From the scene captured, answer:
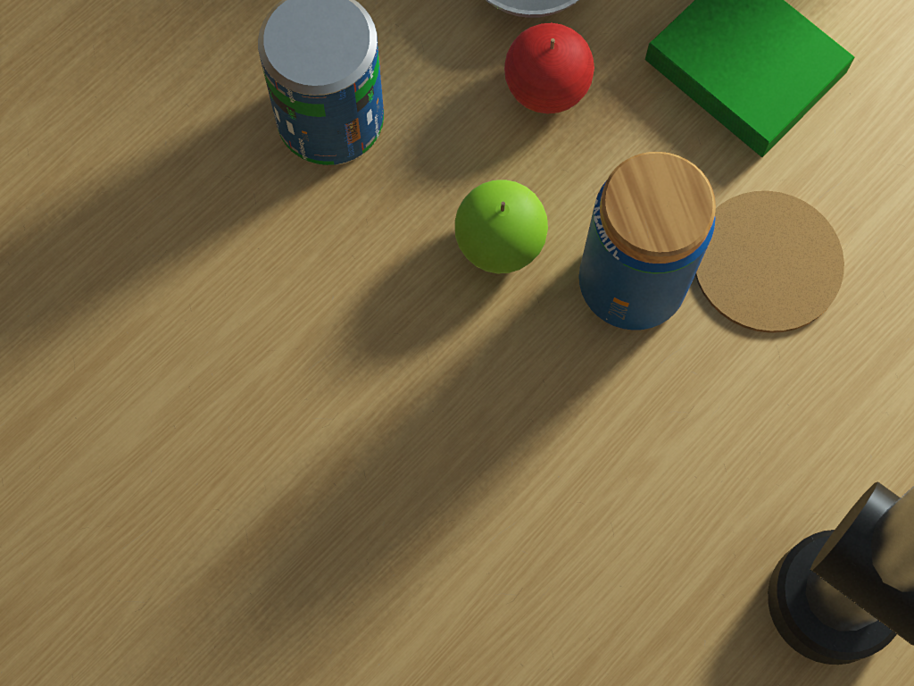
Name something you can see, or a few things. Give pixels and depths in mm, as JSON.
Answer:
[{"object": "jar", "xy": [646, 239], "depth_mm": 845}, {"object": "box", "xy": [750, 64], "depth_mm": 1001}]

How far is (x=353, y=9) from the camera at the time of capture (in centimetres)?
91.5

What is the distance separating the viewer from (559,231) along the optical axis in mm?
988

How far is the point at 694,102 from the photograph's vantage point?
1.018 m

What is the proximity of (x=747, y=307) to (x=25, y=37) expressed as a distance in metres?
0.534

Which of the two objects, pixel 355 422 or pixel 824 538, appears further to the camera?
pixel 355 422

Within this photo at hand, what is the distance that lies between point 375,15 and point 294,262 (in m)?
0.193

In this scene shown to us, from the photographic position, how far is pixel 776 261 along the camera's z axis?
97.8 centimetres

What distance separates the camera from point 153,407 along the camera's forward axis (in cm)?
94.8

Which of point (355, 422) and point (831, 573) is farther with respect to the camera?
point (355, 422)

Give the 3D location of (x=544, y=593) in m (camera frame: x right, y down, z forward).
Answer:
(0.055, 0.156, 0.912)

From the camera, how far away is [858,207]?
3.262 feet

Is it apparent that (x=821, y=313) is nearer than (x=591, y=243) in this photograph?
No

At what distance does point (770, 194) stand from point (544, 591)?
0.310 metres

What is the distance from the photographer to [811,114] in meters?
1.016

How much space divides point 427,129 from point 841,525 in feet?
1.307

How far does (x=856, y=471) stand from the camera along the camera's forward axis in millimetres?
937

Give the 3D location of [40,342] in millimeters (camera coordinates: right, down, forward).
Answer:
(-273, 0, 962)
